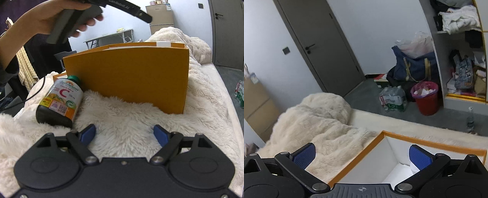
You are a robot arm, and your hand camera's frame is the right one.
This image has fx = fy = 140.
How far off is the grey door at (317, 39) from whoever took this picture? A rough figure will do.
Somewhere near 204 centimetres.

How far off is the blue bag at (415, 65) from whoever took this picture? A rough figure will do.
Somewhere near 137 centimetres.

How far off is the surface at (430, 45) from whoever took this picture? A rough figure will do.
Somewhere near 123 centimetres.

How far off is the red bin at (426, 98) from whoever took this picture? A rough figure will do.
Somewhere near 116 centimetres.

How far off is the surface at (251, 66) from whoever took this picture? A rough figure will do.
Somewhere near 146 centimetres.

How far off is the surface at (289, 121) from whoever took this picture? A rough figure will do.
Somewhere near 55 centimetres.

